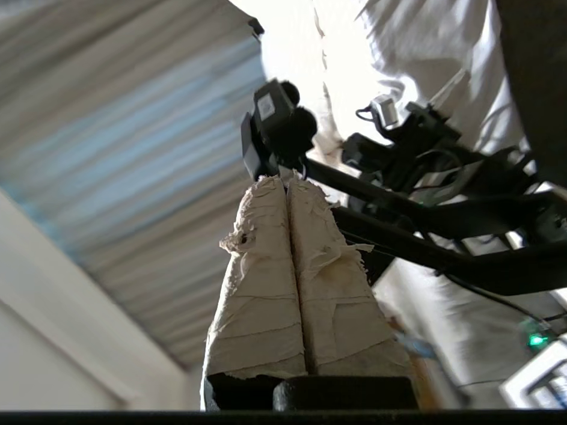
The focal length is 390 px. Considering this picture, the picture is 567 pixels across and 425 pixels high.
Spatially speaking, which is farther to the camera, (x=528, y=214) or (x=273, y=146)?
(x=528, y=214)

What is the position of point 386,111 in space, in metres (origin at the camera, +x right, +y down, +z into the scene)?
(0.160, -0.158, 0.624)

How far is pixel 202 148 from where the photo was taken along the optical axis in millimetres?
2503

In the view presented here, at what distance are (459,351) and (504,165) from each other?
3.154 feet

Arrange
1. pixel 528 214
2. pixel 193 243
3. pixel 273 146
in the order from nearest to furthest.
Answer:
pixel 273 146 → pixel 528 214 → pixel 193 243

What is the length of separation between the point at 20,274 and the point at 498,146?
3.196 m

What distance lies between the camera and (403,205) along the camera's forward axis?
0.373 metres

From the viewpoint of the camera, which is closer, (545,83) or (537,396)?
(537,396)

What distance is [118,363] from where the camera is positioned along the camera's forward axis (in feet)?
10.598

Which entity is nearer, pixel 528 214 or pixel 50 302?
pixel 528 214

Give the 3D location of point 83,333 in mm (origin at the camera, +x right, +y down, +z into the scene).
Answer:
(-1676, 1018, 3104)

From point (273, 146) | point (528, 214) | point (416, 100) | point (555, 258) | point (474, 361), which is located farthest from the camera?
point (474, 361)

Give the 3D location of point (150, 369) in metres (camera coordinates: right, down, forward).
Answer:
(-1.192, 1.407, 3.357)

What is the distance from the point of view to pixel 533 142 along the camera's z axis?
33.88 inches

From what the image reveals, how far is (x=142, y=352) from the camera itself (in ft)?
10.991

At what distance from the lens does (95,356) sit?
313.8 centimetres

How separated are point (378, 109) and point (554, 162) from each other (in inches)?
20.62

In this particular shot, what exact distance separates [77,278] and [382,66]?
3.059 m

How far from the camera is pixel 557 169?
2.979 ft

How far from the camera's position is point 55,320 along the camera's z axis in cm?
297.0

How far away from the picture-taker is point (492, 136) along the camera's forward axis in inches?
32.80

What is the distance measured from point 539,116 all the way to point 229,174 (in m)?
2.059

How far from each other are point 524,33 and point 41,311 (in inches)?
132.15
